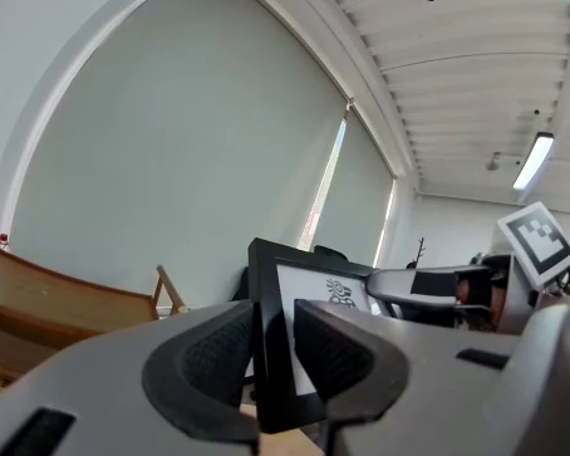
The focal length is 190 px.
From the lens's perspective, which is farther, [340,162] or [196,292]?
[340,162]

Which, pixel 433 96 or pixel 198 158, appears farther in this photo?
pixel 433 96

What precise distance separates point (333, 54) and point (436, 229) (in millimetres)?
3869

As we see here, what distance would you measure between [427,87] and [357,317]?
104.62 inches

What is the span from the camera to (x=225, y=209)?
1093 millimetres

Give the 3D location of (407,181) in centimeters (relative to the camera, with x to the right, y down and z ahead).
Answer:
(230.3, -82.8, 314.6)

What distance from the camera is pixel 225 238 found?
1.136 metres

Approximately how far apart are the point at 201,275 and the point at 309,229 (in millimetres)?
984

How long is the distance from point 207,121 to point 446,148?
337.6 cm

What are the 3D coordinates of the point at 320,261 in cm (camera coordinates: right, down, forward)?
(2.9, 2.8, 15.2)

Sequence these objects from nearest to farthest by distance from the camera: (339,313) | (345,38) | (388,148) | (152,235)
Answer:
1. (339,313)
2. (152,235)
3. (345,38)
4. (388,148)

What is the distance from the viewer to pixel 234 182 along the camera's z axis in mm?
1095

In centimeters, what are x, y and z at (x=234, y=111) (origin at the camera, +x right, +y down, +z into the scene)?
(-30.3, -69.6, 98.1)

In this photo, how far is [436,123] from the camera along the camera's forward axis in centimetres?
196.9

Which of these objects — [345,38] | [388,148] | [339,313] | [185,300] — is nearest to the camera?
[339,313]

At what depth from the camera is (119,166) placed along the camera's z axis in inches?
25.63

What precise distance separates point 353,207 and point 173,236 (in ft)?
6.257

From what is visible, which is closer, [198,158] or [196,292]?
[198,158]

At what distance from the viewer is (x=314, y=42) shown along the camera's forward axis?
1.188m

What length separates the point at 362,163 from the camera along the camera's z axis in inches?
85.26

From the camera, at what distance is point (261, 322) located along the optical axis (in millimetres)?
111

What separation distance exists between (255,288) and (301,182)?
146.0 cm

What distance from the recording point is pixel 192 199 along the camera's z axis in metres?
0.941
